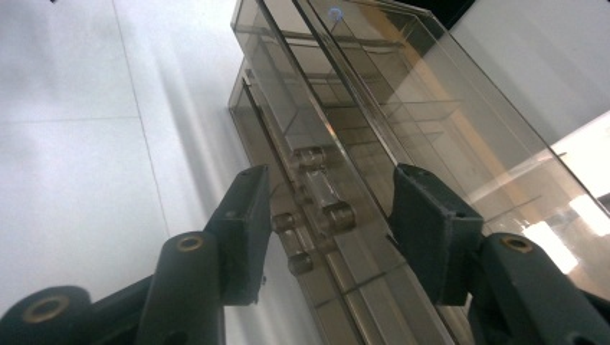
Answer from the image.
1. What's the camera depth reading for the point at 121,68? In inches, please.
8.4 inches
2. Tell me: the point at 310,232 or the point at 446,295, which is nearer the camera?
the point at 446,295
3. Which is nearer to us in this shot, the point at 566,82 or the point at 304,256?
the point at 304,256
4. How far is the point at 138,194 away from the point at 304,256? In inches, please.
3.9 inches
